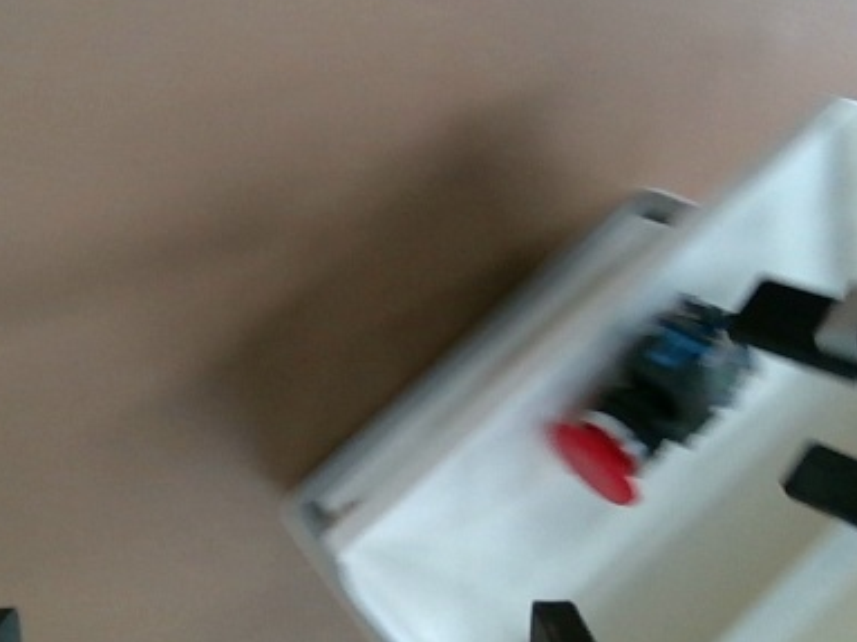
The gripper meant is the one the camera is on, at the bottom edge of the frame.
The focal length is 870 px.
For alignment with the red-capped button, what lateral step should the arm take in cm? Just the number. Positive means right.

10.2

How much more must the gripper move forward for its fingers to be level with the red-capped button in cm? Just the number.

14.5

